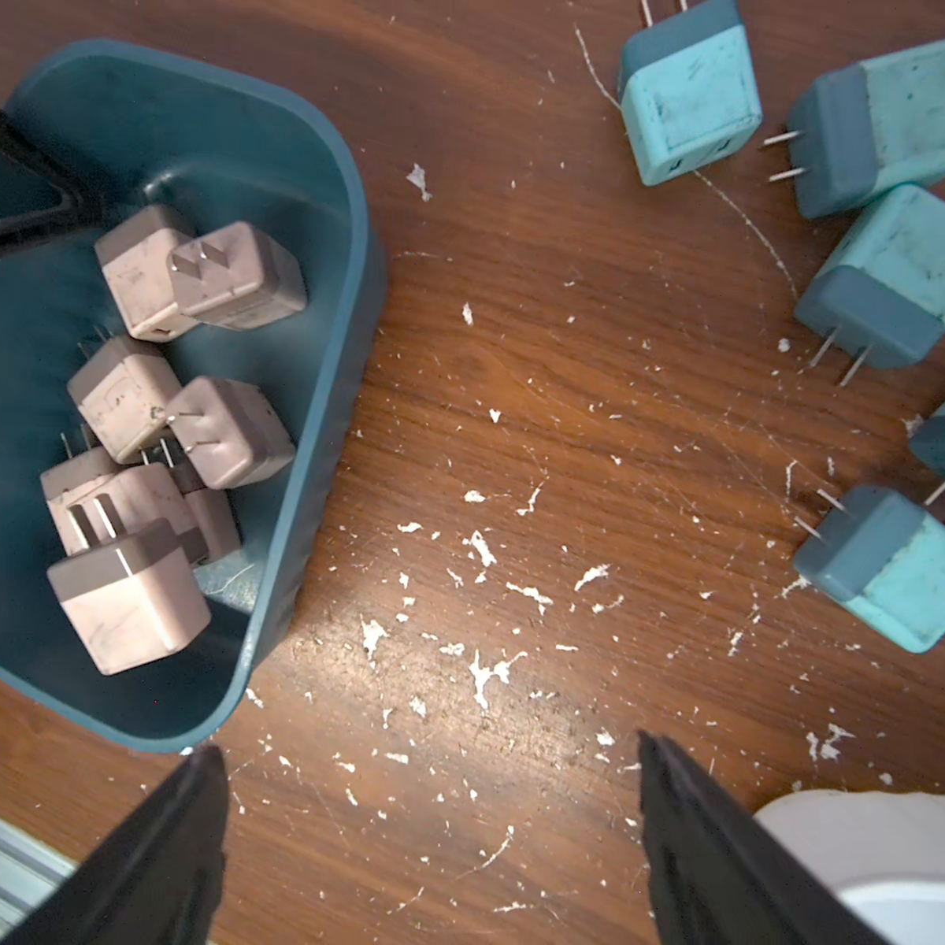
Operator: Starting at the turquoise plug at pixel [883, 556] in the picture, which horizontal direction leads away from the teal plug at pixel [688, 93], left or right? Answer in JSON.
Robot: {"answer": "right"}
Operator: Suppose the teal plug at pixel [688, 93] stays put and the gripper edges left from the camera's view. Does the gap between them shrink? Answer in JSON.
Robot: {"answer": "no"}
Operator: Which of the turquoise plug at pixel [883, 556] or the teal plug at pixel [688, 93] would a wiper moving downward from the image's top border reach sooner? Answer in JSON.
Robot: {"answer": "the teal plug"}
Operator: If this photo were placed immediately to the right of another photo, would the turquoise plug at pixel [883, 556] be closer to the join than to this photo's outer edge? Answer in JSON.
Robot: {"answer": "no"}
